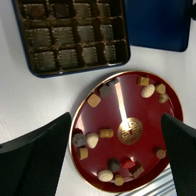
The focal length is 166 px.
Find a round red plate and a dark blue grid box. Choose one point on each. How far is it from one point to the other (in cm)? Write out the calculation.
Round red plate: pixel (152, 120), depth ≈ 43.5 cm
Dark blue grid box: pixel (68, 36), depth ≈ 32.1 cm
Gap in the image plane ≈ 26.0 cm
Depth gap = 43.5 − 32.1 = 11.4 cm
Distance = √(gap in the image plane² + depth gap²) = √(26.0² + 11.4²) = 28.4 cm
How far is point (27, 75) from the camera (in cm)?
30.7
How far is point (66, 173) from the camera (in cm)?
36.7
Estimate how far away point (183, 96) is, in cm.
47.2
